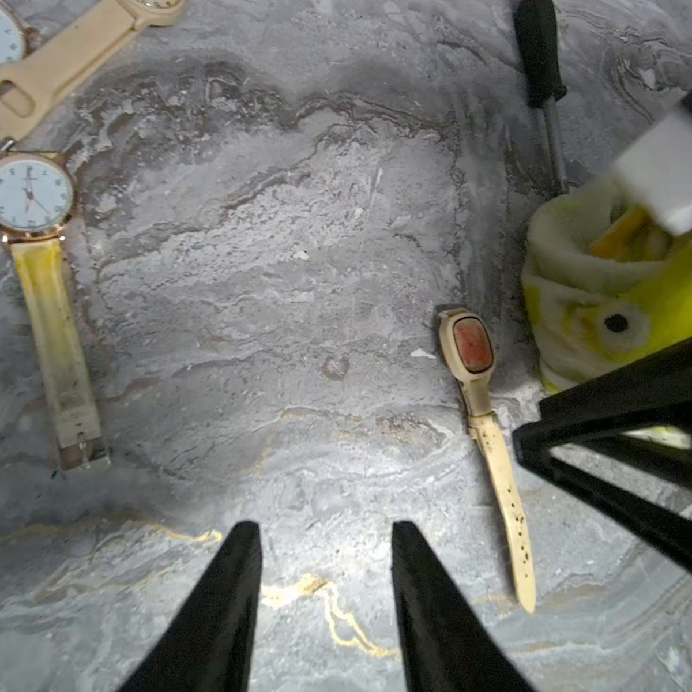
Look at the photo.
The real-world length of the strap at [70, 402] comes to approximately 8 cm.
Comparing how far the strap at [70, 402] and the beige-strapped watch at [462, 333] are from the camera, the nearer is the strap.
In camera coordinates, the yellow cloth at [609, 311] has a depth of 20 cm.
